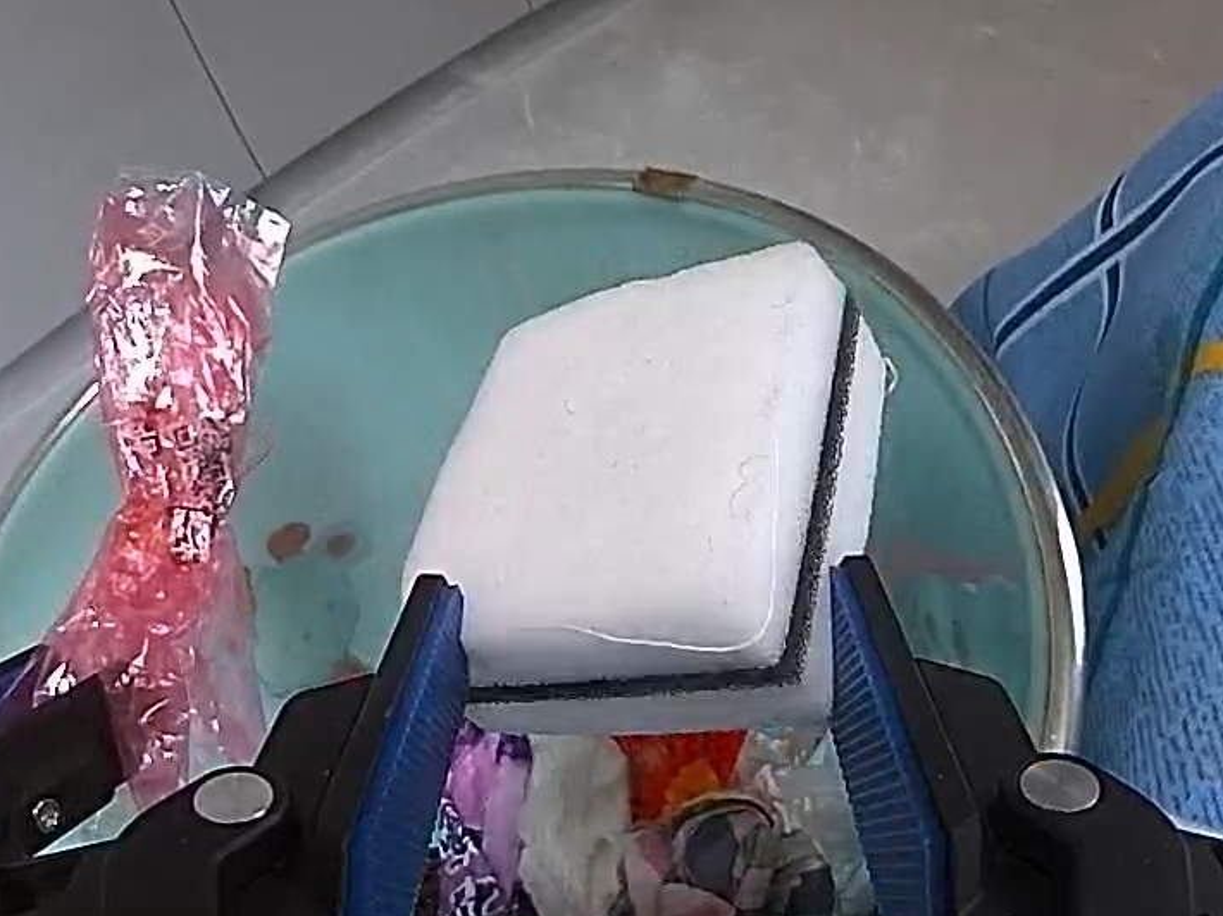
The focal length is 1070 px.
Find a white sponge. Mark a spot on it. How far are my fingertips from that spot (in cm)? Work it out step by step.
Where the fingertips would meet: pixel (640, 625), depth ≈ 12.9 cm
White sponge: pixel (645, 493), depth ≈ 12.3 cm
Forward = object depth - fingertip depth = 12.3 - 12.9 = -0.6 cm
Right of the fingertips ≈ 0.0 cm
Down from the fingertips ≈ -1.8 cm
Straight-line distance = √(forward² + right² + down²) = √((-0.6)² + 0.0² + (-1.8)²) = 1.9 cm
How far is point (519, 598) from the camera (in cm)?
12.0
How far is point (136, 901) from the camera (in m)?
0.061
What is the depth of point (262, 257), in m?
0.203
